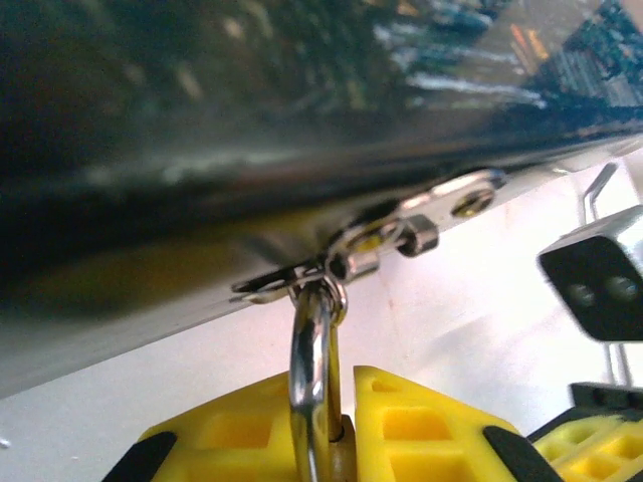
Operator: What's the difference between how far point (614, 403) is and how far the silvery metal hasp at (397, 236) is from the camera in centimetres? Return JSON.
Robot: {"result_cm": 8.0}
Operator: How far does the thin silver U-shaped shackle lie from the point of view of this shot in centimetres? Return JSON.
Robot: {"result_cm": 6.1}
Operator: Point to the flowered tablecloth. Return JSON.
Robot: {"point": null}
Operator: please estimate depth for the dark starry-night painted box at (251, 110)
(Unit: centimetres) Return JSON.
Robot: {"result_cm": 4.6}
